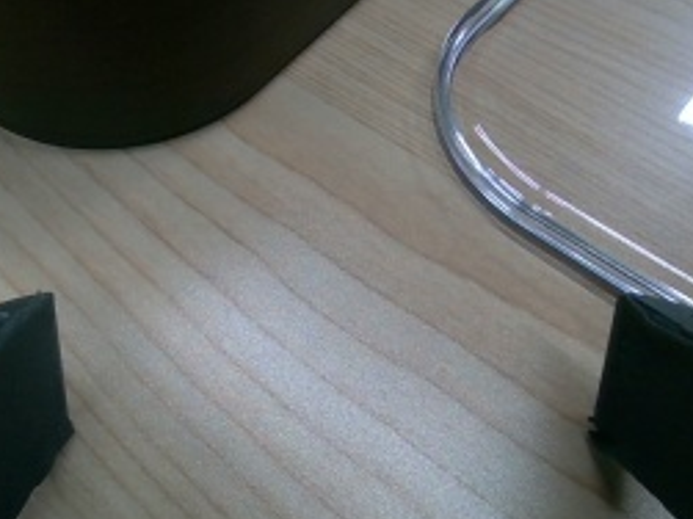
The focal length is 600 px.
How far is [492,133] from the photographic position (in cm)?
16.1

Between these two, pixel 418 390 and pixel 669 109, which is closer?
pixel 418 390

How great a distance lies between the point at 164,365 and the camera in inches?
4.99

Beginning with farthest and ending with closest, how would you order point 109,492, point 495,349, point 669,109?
point 669,109 > point 495,349 > point 109,492

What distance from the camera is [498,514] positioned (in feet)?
0.386

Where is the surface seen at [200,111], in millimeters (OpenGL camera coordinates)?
(-38, 38, -153)

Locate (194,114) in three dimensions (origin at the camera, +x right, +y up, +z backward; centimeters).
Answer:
(-3.9, 3.7, -15.3)

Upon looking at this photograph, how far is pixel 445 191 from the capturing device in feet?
0.500

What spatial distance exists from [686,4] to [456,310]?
0.123m

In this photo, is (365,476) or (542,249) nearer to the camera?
(365,476)

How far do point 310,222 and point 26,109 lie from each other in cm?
7.6

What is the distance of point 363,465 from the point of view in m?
0.120

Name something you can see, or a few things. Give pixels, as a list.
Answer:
- clear lid [578, 227]

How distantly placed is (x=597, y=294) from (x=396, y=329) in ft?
0.154

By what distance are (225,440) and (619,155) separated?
119 millimetres

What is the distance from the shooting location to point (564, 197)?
152 millimetres

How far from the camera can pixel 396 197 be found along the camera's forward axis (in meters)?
0.151

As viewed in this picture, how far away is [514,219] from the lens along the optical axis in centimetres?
14.7
